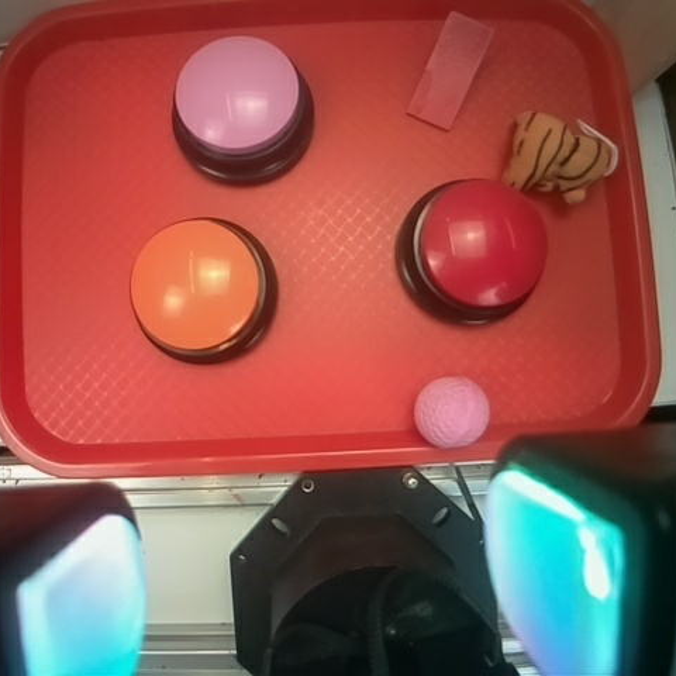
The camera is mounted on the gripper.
Find the distance between the tray and the camera. In mm, please. No need to be exact. Leave out the unit. -> 286
I'd like to know the width of the small pale pink ball. In mm, please. No need to be exact. Leave out the unit. -> 42
How far away from the viewer does the pink button sit, in mm? No need to be exact. Leave out the unit. -> 259
Please give distance of the pink button @ (241, 99) from the tray @ (317, 424). In mm, please. No need to be exact. Leave out the unit. -> 195
